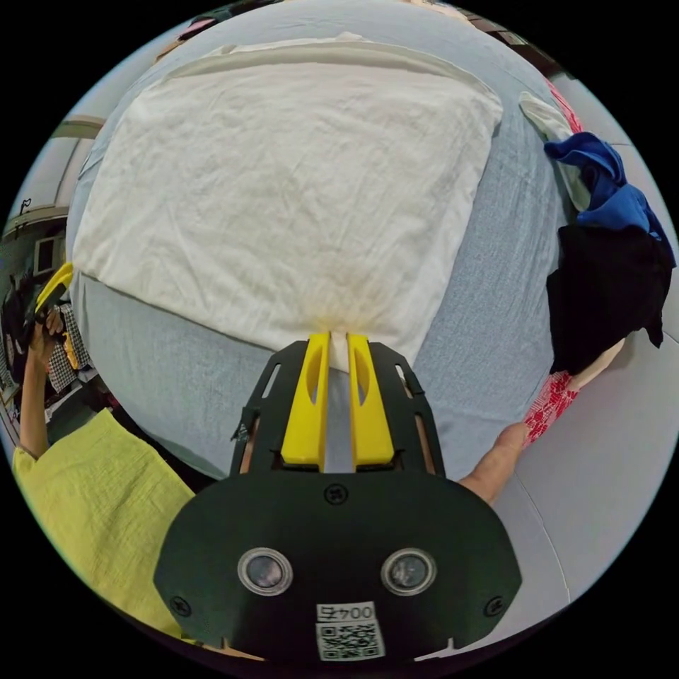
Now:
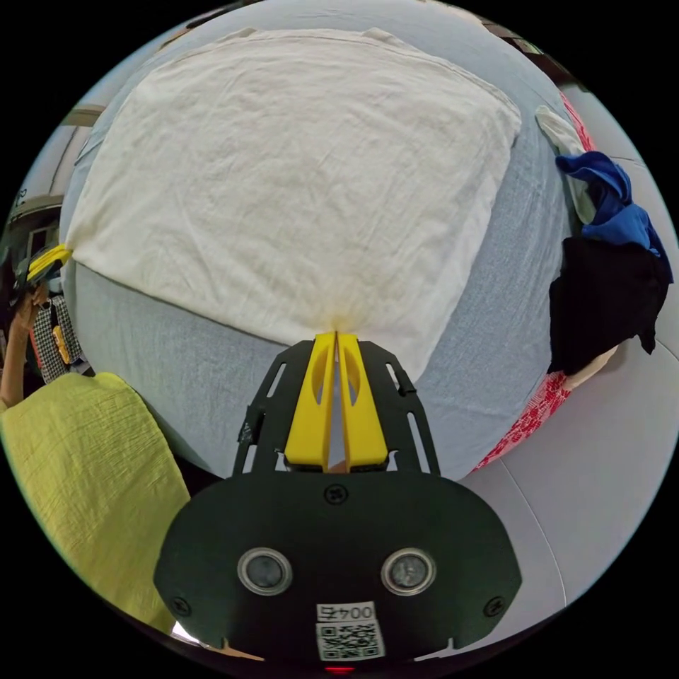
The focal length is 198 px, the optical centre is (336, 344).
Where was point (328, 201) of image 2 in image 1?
[301, 207]
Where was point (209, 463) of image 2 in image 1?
[206, 465]
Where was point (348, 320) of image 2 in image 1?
[325, 320]
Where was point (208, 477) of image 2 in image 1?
[206, 479]
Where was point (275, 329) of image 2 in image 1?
[257, 332]
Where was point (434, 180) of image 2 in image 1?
[407, 176]
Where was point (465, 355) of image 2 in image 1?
[455, 355]
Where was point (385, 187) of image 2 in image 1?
[356, 188]
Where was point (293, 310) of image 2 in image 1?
[274, 313]
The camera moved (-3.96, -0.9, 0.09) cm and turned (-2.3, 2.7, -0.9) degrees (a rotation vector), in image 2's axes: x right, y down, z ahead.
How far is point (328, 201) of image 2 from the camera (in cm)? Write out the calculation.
In image 1: (301, 207)
Lens distortion: too large to triangulate
Depth ≈ 19.2 cm
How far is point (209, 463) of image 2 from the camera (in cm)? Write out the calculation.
In image 1: (206, 465)
Lens distortion: too large to triangulate
Depth ≈ 40.6 cm
